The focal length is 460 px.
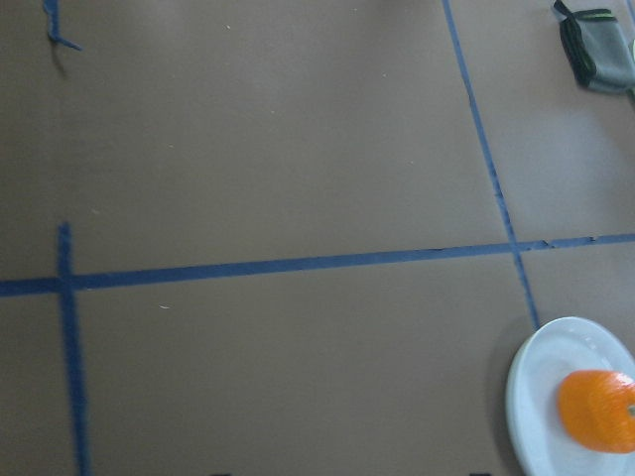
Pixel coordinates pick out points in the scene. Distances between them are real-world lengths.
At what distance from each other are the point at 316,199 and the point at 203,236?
103mm

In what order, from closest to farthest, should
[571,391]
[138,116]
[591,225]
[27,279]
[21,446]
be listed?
1. [21,446]
2. [27,279]
3. [138,116]
4. [571,391]
5. [591,225]

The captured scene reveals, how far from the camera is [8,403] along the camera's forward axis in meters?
0.303

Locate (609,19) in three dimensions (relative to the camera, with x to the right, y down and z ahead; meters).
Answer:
(0.379, -0.288, 0.595)

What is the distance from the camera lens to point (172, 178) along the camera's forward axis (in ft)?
1.209

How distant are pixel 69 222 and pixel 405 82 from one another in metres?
0.341

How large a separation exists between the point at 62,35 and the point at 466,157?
0.382m

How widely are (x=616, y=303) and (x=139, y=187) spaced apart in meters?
0.457

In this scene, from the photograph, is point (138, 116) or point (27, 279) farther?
point (138, 116)

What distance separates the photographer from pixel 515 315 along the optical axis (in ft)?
1.389

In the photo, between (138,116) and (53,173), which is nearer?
(53,173)

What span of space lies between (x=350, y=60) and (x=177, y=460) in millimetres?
386

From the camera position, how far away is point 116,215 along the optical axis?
1.143ft

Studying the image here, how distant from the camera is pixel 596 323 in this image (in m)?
0.440

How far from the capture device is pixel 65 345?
0.322 metres

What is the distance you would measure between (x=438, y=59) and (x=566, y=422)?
14.90 inches

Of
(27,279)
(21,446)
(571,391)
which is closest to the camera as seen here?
(21,446)

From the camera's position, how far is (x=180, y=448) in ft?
1.066

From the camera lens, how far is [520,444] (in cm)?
38.0

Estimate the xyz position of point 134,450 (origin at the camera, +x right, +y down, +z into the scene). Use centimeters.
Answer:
(-12.5, 14.3, 31.4)

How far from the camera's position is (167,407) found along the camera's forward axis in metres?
0.332

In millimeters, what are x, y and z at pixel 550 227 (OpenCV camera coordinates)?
(235, -13, 467)

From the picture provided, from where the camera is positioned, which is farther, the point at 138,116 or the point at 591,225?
the point at 591,225
